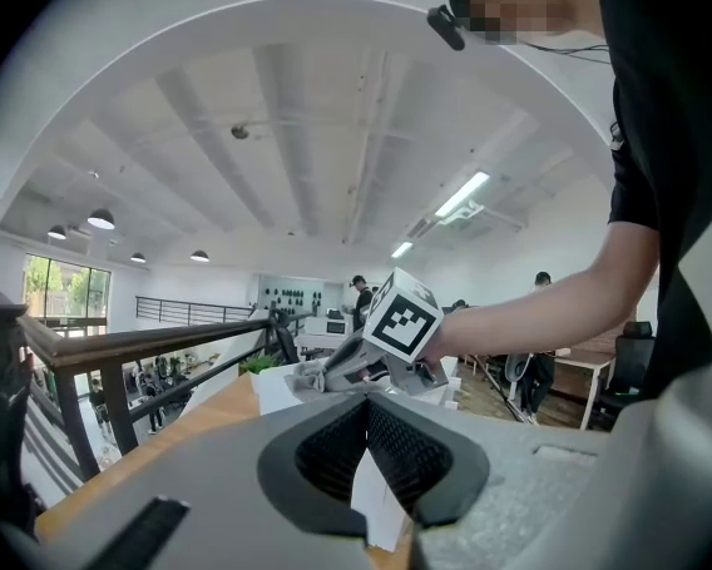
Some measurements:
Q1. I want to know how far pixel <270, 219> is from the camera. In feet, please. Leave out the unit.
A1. 18.0

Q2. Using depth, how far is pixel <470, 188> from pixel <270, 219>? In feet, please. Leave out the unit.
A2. 17.5

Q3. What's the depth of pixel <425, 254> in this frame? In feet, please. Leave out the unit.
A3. 20.5

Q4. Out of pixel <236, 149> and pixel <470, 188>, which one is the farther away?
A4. pixel <236, 149>

